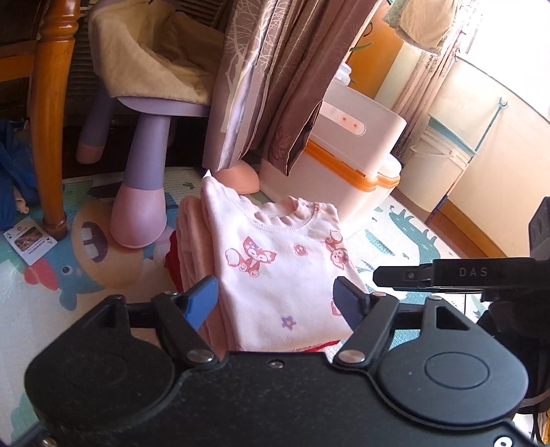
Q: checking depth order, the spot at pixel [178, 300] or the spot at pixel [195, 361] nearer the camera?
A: The spot at pixel [195, 361] is in front.
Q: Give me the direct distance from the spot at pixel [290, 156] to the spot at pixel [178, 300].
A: Just about 16.4 in.
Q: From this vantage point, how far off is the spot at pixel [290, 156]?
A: It's about 18.9 in away.
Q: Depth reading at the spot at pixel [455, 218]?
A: Depth: 54.4 in.
